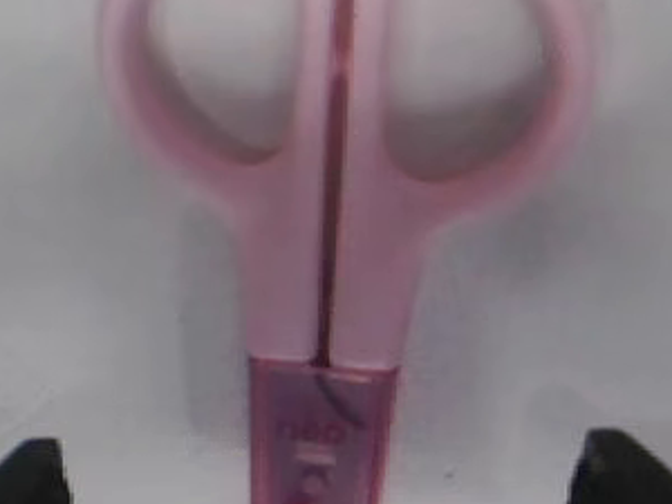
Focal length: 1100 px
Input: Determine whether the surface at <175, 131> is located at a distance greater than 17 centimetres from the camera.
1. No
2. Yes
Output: 1
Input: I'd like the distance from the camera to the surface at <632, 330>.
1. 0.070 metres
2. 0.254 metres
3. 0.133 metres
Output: 3
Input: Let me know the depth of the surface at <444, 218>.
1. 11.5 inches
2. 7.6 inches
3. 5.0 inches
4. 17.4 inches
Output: 3
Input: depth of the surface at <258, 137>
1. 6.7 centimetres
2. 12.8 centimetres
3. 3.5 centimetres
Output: 2
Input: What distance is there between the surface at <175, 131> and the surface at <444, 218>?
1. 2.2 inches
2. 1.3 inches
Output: 2
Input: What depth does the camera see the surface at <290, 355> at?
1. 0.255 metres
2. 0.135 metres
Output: 2
